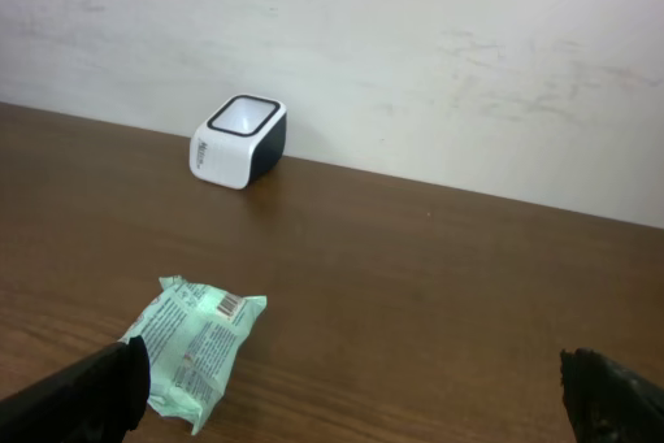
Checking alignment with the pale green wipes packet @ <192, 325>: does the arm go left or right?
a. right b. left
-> b.
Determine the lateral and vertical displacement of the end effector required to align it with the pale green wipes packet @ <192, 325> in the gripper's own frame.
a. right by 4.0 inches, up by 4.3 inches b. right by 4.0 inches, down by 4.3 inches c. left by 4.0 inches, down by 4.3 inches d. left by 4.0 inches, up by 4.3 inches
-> c.
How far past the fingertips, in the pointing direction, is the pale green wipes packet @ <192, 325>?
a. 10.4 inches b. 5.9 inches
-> b.
